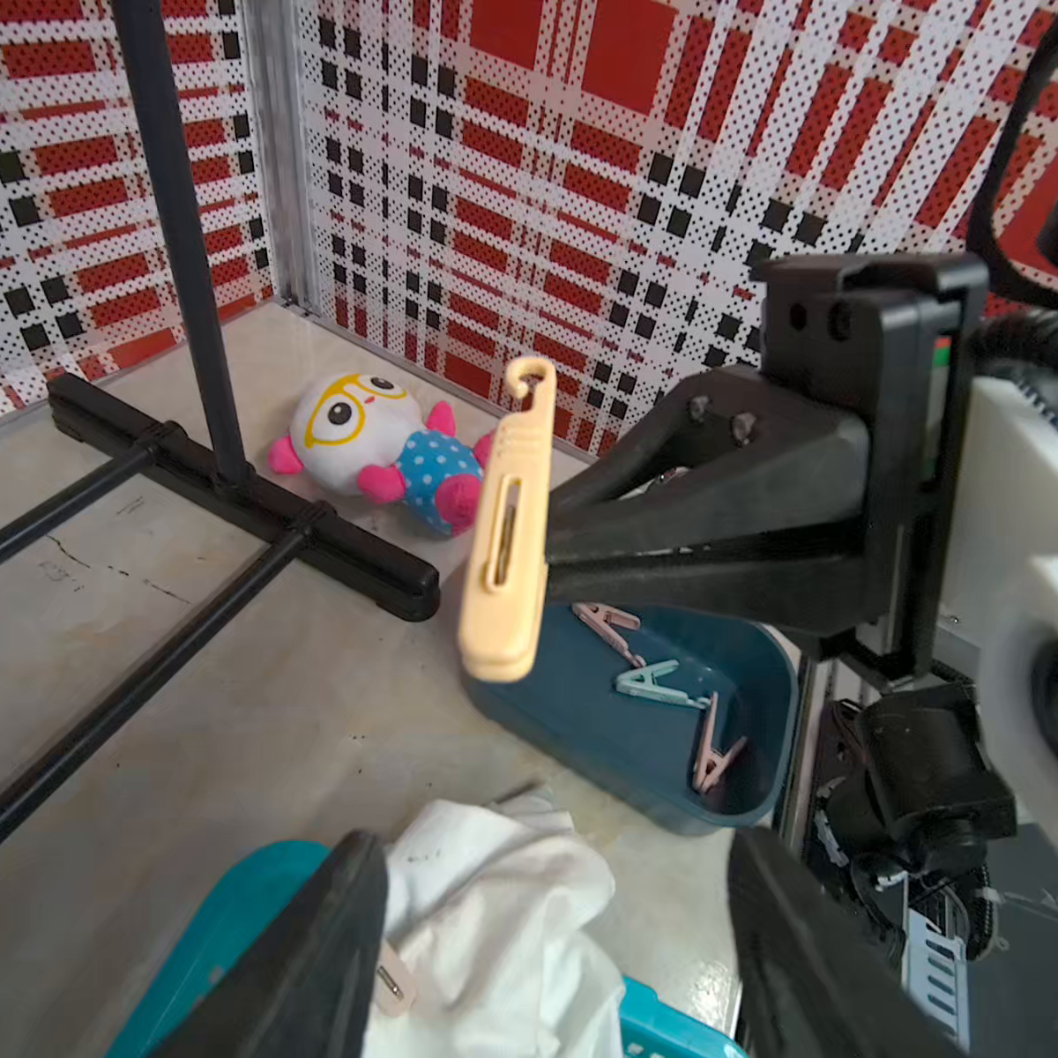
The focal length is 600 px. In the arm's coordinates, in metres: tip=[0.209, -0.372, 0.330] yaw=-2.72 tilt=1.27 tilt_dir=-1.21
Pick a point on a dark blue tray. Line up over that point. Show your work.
Dark blue tray: pixel (748, 674)
Where the gripper would land: (456, 1042)
Error right in the image ≈ 0.219 m
Error up in the image ≈ 0.237 m
Image right, in the arm's axes = (cos(yaw), sin(yaw)) = (cos(-2.72), sin(-2.72)) = (-0.912, -0.409)
Image up, in the arm's axes = (-sin(yaw), cos(yaw)) = (0.409, -0.912)
Move = error right · image right + error up · image up = 0.219 · (-0.912, -0.409) + 0.237 · (0.409, -0.912) = (-0.103, -0.306) m
New position = tip + move = (0.209, -0.372) + (-0.103, -0.306) = (0.106, -0.678) m
Length of the move = √((-0.103)² + (-0.306)²) = 0.323 m
Lined up to begin with (within 0.02 m)? 0.323 ≥ 0.02, so no
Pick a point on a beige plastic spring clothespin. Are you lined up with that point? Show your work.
Beige plastic spring clothespin: pixel (506, 563)
Where the gripper would land: (456, 1042)
Error right in the image ≈ -0.012 m (as if seen from straight overhead; perspective puts the point's pixel right of the landing spot)
Error up in the image ≈ 0.042 m
Image right, in the arm's axes = (cos(yaw), sin(yaw)) = (cos(-2.72), sin(-2.72)) = (-0.912, -0.409)
Image up, in the arm's axes = (-sin(yaw), cos(yaw)) = (0.409, -0.912)
Move = error right · image right + error up · image up = -0.012 · (-0.912, -0.409) + 0.042 · (0.409, -0.912) = (0.028, -0.033) m
New position = tip + move = (0.209, -0.372) + (0.028, -0.033) = (0.237, -0.405) m
Length of the move = √(0.028² + (-0.033)²) = 0.043 m
Lined up (within 0.02 m)? 0.043 ≥ 0.02, so no
